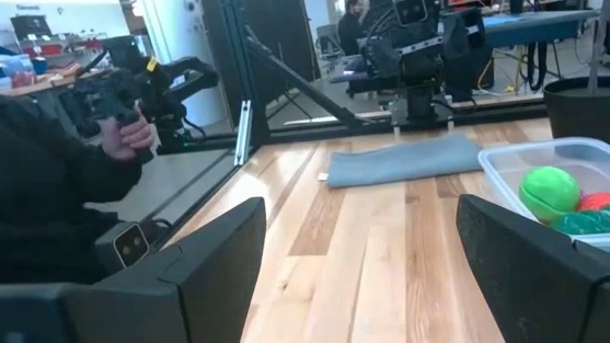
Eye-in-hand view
- What's the approach distance from the fingertips to the green fruit at (550, 189) (metres)?
- 0.189 m.
- Looking at the image, is the green fruit at (550, 189) situated on the gripper's left or right?
- Right.
